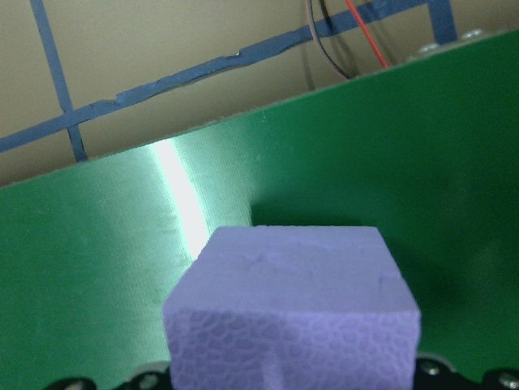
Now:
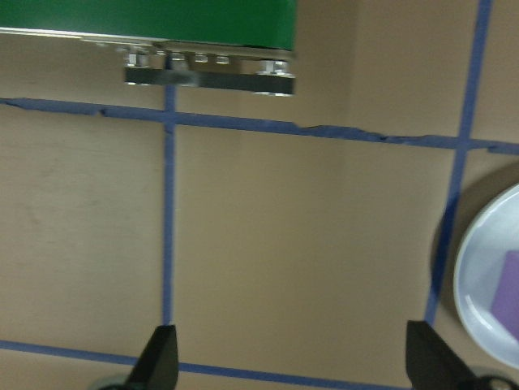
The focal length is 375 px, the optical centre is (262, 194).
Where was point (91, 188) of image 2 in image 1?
out of view
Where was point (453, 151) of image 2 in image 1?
out of view
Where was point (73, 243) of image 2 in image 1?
out of view
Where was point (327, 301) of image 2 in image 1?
out of view
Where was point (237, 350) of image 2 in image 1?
out of view
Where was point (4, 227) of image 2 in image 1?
out of view
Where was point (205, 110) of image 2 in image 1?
out of view
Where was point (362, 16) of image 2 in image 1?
out of view
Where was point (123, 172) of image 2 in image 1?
out of view
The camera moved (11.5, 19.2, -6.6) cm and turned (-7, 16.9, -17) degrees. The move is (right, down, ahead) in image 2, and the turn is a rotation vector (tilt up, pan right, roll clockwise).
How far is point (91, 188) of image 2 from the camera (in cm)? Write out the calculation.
Same point in image 1: out of view, so can't triangulate
Estimated depth ≈ 33.7 cm
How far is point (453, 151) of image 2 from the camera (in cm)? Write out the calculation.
Same point in image 1: out of view, so can't triangulate
Estimated depth ≈ 31.1 cm
